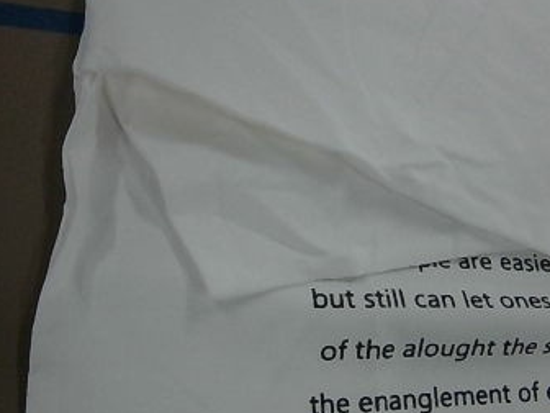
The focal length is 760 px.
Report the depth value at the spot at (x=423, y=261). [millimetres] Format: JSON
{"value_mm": 341}
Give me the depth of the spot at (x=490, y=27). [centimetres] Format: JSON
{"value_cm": 38.2}
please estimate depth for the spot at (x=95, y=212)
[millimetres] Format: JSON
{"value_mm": 304}
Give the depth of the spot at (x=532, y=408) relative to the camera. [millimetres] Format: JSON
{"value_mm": 341}
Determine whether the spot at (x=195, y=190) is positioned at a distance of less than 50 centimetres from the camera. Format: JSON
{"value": true}
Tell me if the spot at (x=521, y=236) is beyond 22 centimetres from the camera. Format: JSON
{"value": true}
